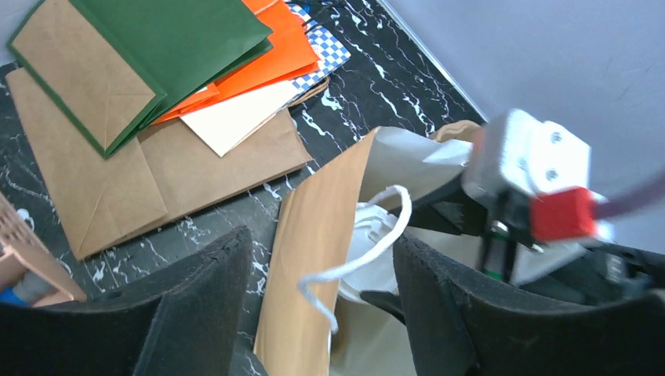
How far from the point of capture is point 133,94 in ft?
1.28

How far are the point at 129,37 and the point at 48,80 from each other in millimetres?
109

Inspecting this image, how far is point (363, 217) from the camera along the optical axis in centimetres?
29.8

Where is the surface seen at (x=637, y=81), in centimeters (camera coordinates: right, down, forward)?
(46.4, -16.4, 49.9)

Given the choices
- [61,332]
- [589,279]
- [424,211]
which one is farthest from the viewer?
[424,211]

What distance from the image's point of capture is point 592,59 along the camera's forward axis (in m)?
0.52

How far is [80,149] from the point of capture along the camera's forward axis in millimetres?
400

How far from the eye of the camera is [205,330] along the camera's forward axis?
91 millimetres

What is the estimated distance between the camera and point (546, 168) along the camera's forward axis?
139 millimetres

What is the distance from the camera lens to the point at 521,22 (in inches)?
21.94

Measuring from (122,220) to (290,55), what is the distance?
0.31 meters

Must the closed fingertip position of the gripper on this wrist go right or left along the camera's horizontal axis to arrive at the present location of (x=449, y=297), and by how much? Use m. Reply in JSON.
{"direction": "right", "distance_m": 0.031}

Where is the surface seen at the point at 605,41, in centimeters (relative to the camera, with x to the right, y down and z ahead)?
(41.4, -22.2, 49.7)

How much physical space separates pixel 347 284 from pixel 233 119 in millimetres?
283

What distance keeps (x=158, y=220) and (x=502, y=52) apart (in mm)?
627

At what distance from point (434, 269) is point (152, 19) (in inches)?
19.38

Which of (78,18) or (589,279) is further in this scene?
(78,18)

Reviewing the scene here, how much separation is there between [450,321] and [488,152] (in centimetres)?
9.6

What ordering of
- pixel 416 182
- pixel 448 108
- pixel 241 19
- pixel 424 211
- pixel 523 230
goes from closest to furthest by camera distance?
pixel 523 230
pixel 424 211
pixel 416 182
pixel 241 19
pixel 448 108

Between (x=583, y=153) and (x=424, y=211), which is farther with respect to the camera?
(x=424, y=211)

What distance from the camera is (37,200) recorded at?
0.40 meters

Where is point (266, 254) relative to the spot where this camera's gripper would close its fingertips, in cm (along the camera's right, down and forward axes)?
(-8.0, 7.0, 31.6)

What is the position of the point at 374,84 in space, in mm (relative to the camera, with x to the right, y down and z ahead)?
(85, -189, 601)

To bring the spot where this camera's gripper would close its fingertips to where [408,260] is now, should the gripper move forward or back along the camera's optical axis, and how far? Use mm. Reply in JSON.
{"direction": "back", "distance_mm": 32}

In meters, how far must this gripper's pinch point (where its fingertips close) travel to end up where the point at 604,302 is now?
0.16

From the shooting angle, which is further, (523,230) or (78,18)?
(78,18)

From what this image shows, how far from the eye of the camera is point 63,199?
0.39 metres
